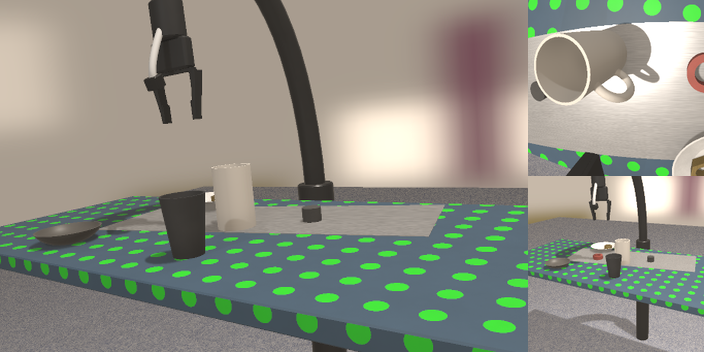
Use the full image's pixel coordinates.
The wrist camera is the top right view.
camera range to the nut seen at (x=702, y=173) - 275 millimeters.
the mug seen at (x=571, y=69) distance to camera - 255 millimeters.
farther of pixel (x=681, y=89) and the cylinder seen at (x=537, y=92) - The cylinder seen at (x=537, y=92).
range to pixel (x=656, y=129) - 293 millimeters.
pixel (x=670, y=117) distance from viewpoint - 278 millimeters.
pixel (x=702, y=81) depth estimate - 244 millimeters.
